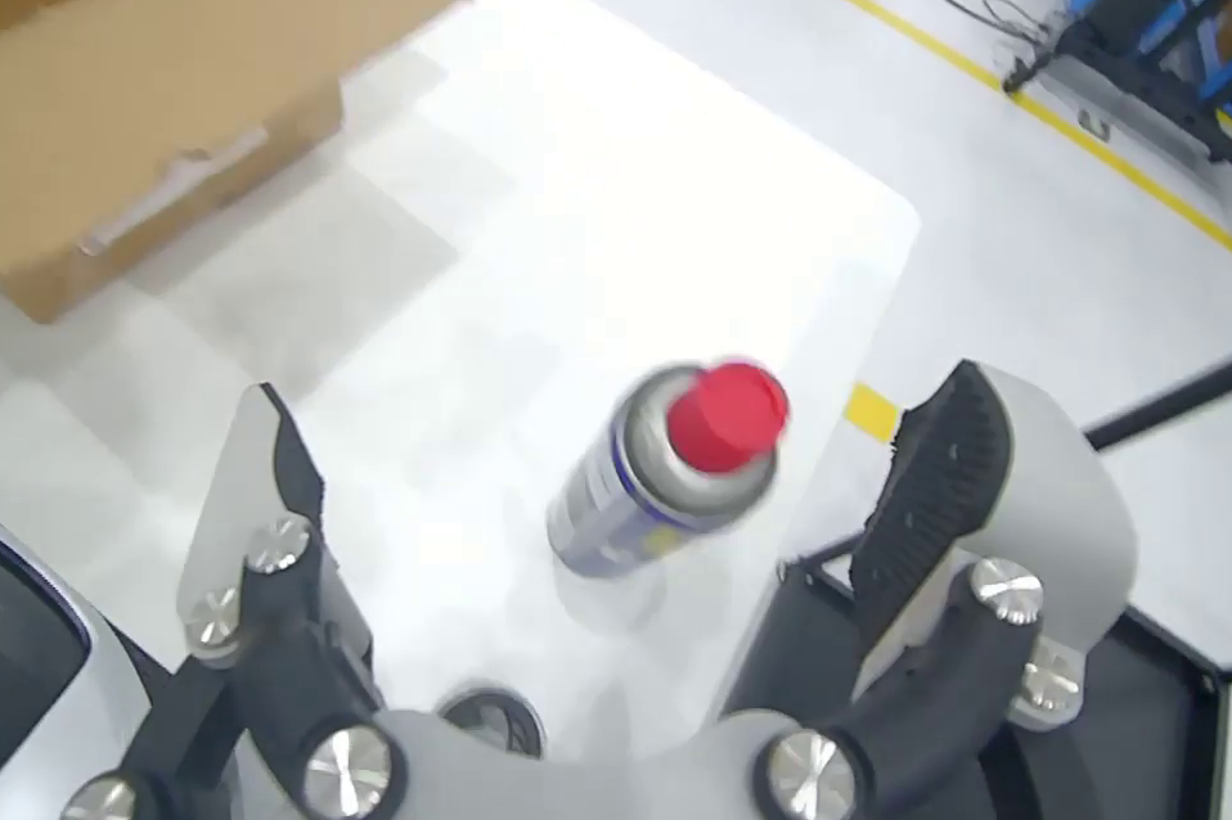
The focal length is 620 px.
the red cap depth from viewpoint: 0.196 metres
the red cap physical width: 0.040 metres
